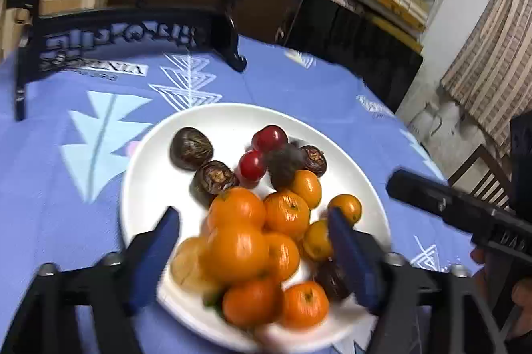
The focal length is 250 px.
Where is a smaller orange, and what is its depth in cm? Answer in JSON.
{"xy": [306, 304], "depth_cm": 14.1}
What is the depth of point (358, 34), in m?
1.162
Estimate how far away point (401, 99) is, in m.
1.521
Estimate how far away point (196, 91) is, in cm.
34.8
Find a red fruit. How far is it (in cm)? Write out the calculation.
Location: (251, 163)
Endpoints: (249, 150), (254, 181)
Size in the image = √((254 − 249)² + (181 − 150)²) = 31 px
Real size ≈ 3.0 cm
Distance = focal length × real size ÷ size in the image = 250 × 3.0 ÷ 31 = 24.2 cm
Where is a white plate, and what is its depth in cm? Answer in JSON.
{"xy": [155, 185], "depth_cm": 19.2}
